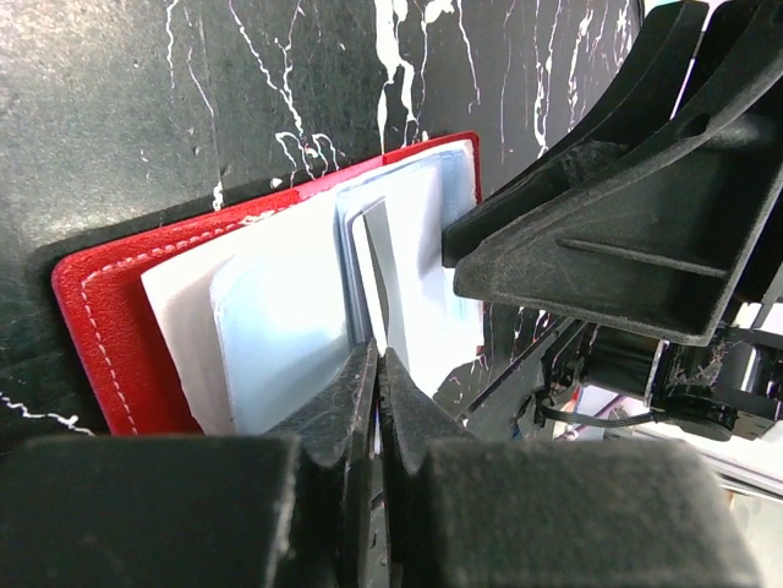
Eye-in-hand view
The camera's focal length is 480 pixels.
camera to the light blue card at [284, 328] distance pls About 12.6 cm.
